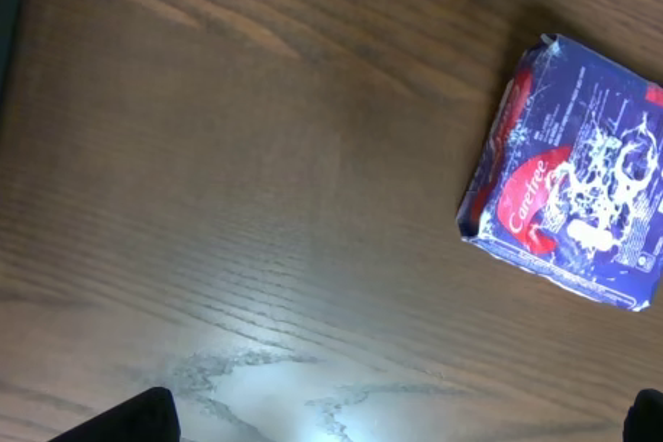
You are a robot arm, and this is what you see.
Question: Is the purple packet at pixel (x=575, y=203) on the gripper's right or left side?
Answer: Right.

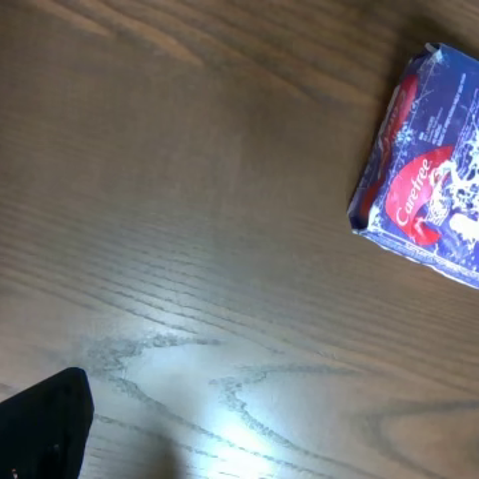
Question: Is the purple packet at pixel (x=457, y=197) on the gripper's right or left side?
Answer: Right.

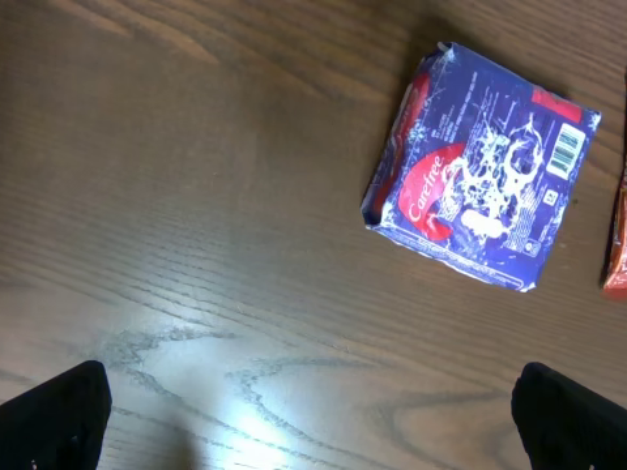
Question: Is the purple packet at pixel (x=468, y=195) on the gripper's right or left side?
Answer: Right.

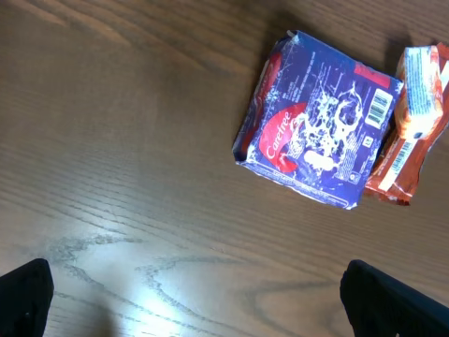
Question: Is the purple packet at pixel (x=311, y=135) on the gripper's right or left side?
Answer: Right.

